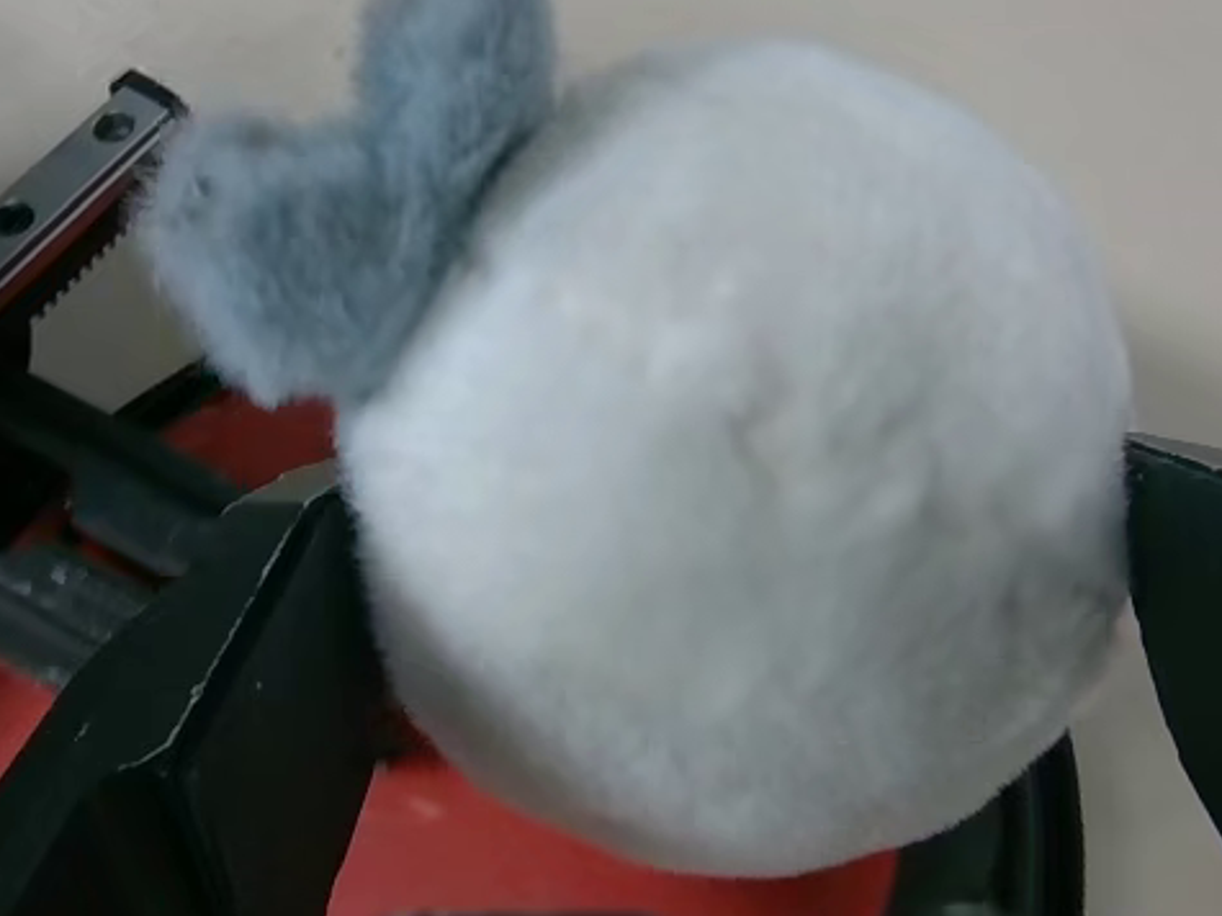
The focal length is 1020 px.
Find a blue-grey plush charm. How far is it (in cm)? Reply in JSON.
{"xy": [719, 358], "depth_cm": 7.3}
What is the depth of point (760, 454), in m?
0.074
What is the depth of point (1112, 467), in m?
0.088
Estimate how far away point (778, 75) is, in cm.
8.6
